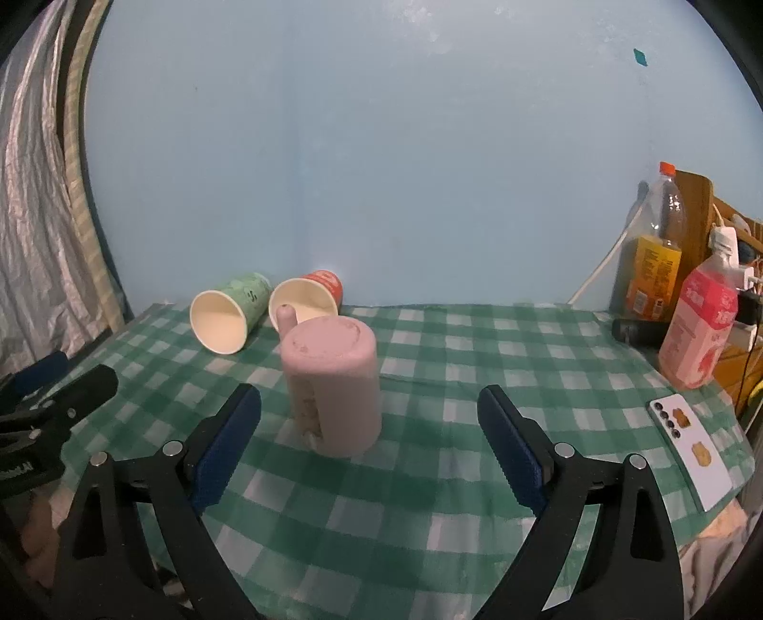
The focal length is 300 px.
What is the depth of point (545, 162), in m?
0.314
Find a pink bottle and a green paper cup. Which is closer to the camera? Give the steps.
Pink bottle: at (327, 354), depth: about 18.2 cm
Green paper cup: at (223, 313), depth: about 38.6 cm
Compare the depths: 18.2 < 38.6
Closer: pink bottle
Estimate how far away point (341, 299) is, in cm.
41.3
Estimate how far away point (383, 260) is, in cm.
41.8
